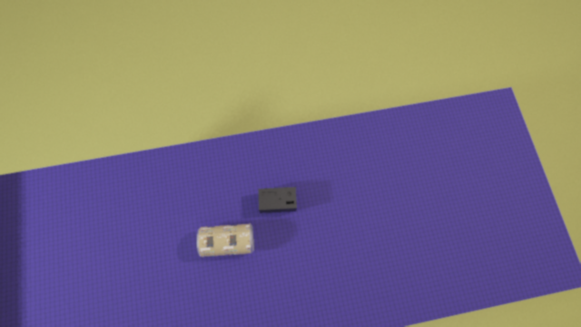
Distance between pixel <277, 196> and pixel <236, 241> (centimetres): 13.7
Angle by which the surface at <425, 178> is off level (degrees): 0
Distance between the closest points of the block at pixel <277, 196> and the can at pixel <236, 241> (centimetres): 3.6
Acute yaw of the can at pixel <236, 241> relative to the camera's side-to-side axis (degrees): 4
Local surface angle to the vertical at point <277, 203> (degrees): 89
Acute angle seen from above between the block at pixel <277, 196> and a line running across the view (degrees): 3
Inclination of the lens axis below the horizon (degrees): 74
